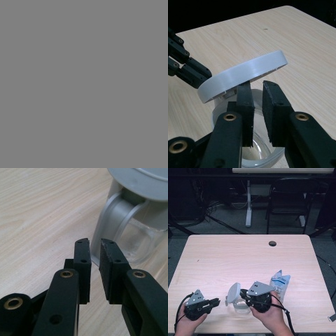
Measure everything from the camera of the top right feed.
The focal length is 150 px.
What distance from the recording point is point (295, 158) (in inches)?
2.68

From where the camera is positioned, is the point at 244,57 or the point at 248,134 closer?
the point at 248,134

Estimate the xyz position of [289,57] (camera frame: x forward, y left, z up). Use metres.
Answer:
(0.392, -0.094, 0.069)

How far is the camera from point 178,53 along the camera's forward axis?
208 mm

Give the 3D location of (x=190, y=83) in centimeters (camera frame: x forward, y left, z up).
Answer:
(20.3, 8.3, 0.1)

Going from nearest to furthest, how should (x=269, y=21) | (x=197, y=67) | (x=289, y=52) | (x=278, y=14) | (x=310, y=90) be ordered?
(x=197, y=67) < (x=310, y=90) < (x=289, y=52) < (x=269, y=21) < (x=278, y=14)

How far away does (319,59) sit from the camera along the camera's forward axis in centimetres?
39.8

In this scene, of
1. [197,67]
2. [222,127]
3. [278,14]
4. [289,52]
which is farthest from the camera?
[278,14]

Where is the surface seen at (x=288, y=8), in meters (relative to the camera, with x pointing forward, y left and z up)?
(0.595, -0.141, 0.291)

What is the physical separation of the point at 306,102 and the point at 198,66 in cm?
21.1

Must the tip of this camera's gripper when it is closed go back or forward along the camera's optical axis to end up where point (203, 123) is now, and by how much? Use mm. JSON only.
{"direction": "forward", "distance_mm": 138}

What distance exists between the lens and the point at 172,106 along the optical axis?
266 millimetres

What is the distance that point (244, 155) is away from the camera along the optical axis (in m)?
0.223

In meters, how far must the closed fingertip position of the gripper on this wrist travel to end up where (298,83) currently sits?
0.241

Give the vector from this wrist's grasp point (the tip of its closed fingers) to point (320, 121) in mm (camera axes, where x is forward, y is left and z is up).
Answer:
(163, -118, -60)

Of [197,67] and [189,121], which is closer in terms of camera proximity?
[197,67]

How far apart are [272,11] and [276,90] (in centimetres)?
55.0

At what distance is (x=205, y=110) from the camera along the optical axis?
0.876ft

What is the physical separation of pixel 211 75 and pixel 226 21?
0.334m

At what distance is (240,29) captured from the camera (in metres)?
0.461

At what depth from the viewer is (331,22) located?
178.1 centimetres

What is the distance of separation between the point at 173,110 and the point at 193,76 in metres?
0.105

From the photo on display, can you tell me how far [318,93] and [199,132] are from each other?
24.1 cm

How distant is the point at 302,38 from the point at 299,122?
0.435 metres

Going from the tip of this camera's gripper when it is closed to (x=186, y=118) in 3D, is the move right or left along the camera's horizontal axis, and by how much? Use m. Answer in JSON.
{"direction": "left", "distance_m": 0.114}

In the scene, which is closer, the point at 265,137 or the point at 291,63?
the point at 265,137

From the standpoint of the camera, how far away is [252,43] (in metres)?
0.419
